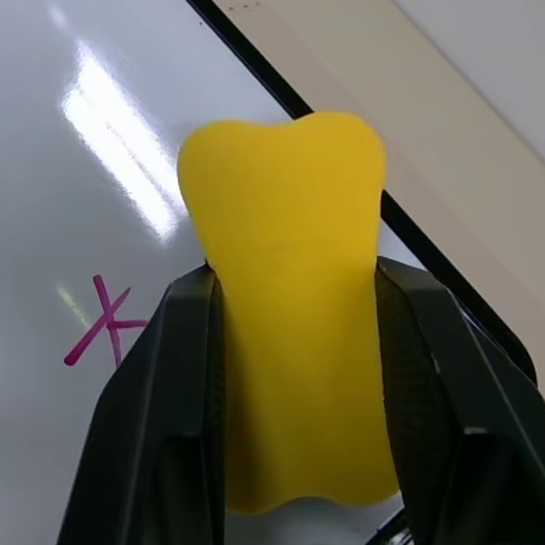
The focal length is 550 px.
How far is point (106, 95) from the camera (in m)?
0.129
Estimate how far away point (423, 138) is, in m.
0.151
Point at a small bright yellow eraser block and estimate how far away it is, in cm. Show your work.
Location: (281, 198)
Edges: (278, 126), (307, 496)
Apparent size = √((307 - 278)² + (496 - 126)²) = 371 px
Physical size ≈ 6.3 cm
Distance from the camera = focal length · physical size / apparent size = 550 · 6.3 / 371 = 9.3 cm
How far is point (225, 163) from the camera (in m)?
0.097
